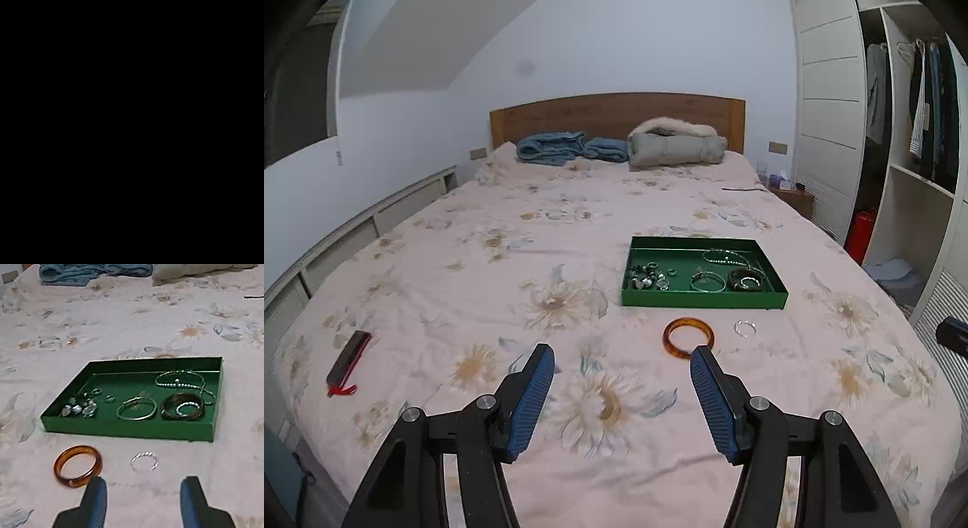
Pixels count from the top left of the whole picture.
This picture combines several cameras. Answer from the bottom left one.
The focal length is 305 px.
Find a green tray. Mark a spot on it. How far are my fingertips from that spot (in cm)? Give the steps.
Where the fingertips would meet: pixel (146, 487), depth ≈ 12.9 cm
Green tray: pixel (128, 428), depth ≈ 46.9 cm
Forward = object depth - fingertip depth = 46.9 - 12.9 = 34.0 cm
Right of the fingertips ≈ -2.5 cm
Down from the fingertips ≈ 0.2 cm
Total distance = √(forward² + right² + down²) = √(34.0² + (-2.5)² + 0.2²) = 34.1 cm
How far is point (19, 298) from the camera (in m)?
1.633
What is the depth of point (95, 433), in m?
0.492
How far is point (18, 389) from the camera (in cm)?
68.7
